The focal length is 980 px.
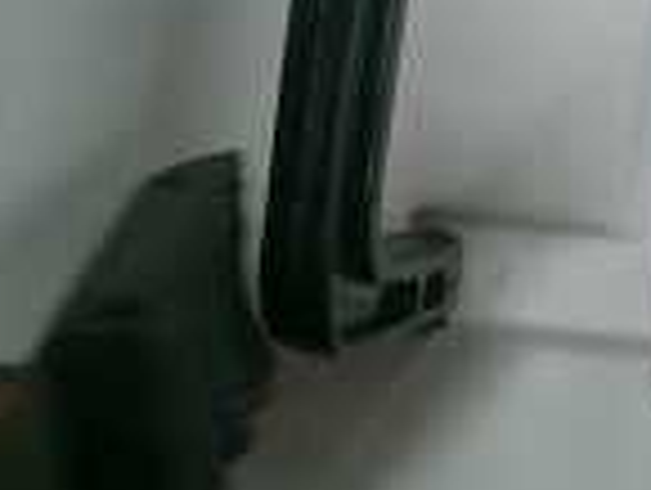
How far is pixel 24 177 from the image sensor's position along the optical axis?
0.12 metres

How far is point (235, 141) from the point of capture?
0.12 metres

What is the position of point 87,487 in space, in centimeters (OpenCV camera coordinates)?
(-1.8, 1.8, 7.5)

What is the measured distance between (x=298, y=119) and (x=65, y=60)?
57 mm

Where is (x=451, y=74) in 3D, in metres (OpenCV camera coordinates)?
(0.016, -0.022, 0.124)

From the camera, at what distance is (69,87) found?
0.12m

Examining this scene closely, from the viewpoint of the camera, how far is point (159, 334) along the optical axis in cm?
7.2

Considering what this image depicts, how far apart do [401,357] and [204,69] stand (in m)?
0.04

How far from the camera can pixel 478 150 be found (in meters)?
0.13

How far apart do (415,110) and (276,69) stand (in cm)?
1.8

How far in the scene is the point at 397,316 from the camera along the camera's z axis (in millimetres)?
90

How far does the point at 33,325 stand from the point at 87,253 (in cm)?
1.1

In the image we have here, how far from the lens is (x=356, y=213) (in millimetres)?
77

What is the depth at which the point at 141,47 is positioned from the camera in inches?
4.78

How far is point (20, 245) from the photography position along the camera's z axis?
0.404 ft

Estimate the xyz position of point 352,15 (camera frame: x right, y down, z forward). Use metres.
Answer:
(0.002, -0.017, 0.072)

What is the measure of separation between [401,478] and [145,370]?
0.07m

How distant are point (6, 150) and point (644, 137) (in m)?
0.08
